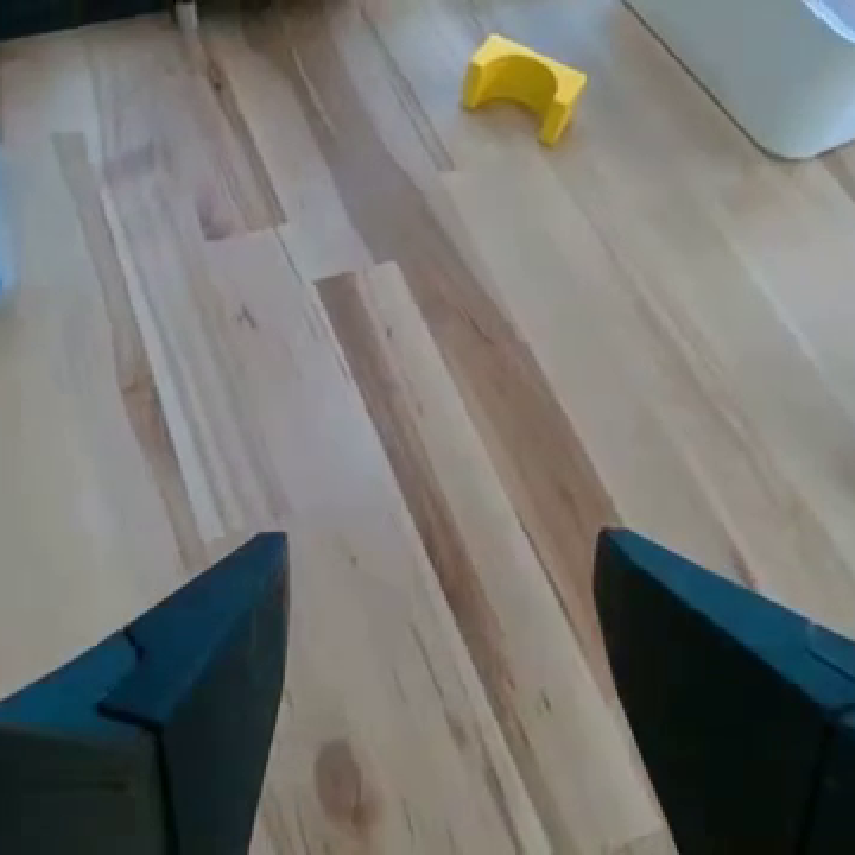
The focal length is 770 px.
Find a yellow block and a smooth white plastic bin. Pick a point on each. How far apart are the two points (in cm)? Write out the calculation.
Yellow block: pixel (514, 74), depth ~ 44.1 cm
Smooth white plastic bin: pixel (820, 70), depth ~ 39.6 cm
Gap in the image plane ~ 15.3 cm
Depth gap = 44.1 - 39.6 = 4.5 cm
Distance = sqrt(gap in the image plane**2 + depth gap**2) = sqrt(15.3**2 + 4.5**2) = 15.9 cm
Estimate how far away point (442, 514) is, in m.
0.34
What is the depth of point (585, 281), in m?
0.40
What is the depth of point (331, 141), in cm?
43.5
